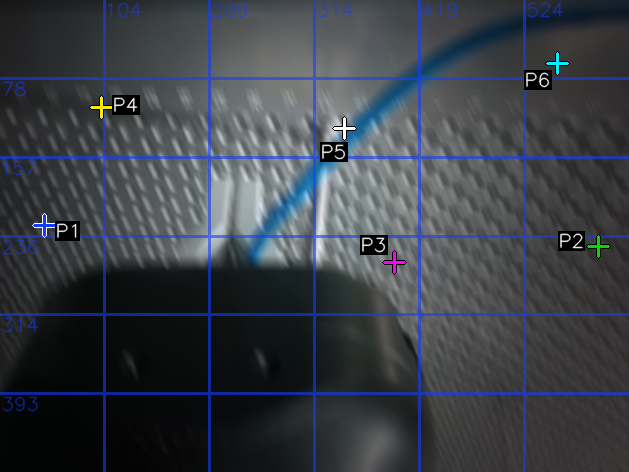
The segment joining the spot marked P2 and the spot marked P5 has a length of 7.3in.
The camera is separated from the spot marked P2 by 15.6in.
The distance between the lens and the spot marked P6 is 11.9in.
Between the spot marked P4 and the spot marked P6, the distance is 9.8in.
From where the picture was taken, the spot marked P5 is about 13.4in away.
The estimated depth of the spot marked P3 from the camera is 16.7in.
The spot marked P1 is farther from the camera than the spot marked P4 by 3.2in.
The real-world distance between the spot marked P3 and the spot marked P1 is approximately 10.0in.
